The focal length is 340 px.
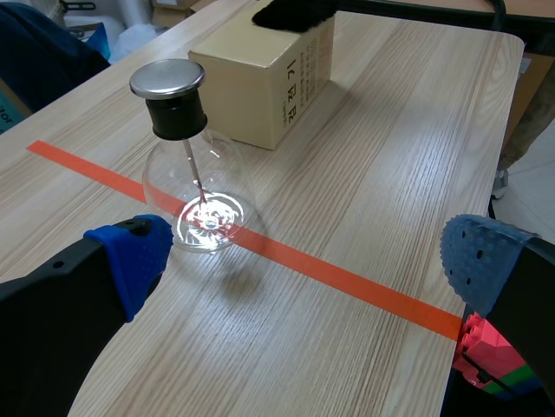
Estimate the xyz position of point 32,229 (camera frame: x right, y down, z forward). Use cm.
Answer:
(-25.8, 1.5, 35.2)

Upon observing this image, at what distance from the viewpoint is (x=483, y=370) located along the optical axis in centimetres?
24.5

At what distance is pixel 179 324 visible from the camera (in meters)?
0.277

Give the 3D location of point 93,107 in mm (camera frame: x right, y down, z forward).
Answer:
(-272, -158, 491)

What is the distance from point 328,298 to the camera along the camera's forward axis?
0.927 feet

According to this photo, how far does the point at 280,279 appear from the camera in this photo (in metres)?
0.297

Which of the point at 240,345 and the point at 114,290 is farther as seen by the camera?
the point at 240,345

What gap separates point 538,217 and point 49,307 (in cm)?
138.1

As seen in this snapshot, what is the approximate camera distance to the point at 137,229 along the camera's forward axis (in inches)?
3.75

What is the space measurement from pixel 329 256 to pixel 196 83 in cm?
17.9

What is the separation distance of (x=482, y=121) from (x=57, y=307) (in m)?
0.467

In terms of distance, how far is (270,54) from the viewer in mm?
340

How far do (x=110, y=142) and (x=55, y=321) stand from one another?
42.2 cm

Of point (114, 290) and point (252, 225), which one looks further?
point (252, 225)

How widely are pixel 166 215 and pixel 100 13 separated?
2307mm

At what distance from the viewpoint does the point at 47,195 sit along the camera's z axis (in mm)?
382

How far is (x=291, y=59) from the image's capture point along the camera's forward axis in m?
0.363

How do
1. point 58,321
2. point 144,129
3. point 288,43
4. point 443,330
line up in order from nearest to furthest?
1. point 58,321
2. point 443,330
3. point 288,43
4. point 144,129

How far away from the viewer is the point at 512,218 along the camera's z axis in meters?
1.121

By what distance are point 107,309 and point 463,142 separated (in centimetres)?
41.0

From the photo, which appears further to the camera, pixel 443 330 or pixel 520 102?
pixel 520 102

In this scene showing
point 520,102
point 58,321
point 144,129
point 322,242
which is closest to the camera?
point 58,321

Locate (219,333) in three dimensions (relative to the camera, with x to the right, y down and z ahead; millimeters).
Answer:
(-48, 93, 270)
